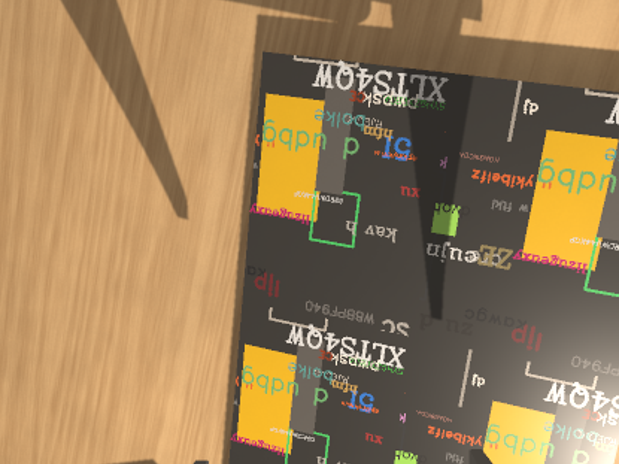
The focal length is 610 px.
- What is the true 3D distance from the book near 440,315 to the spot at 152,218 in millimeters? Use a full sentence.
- The estimated distance from the spot at 152,218 to the book near 440,315 is 123 mm.
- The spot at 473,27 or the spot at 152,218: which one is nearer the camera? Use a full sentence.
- In the comparison between the spot at 473,27 and the spot at 152,218, the closer to the camera is the spot at 473,27.
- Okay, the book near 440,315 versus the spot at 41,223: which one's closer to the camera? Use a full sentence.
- Between the spot at 41,223 and the book near 440,315, the nearer to the camera turns out to be the book near 440,315.
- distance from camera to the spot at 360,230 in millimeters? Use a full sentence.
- The spot at 360,230 appears at a camera distance of 211 mm.
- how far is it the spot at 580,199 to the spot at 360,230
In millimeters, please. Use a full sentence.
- The spot at 580,199 and the spot at 360,230 sit about 72 mm from each other.
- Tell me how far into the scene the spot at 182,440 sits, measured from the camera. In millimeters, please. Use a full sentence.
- The spot at 182,440 sits 271 mm from the camera.
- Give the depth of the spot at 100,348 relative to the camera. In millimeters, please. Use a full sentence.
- The distance between the camera and the spot at 100,348 comes out to 275 mm.
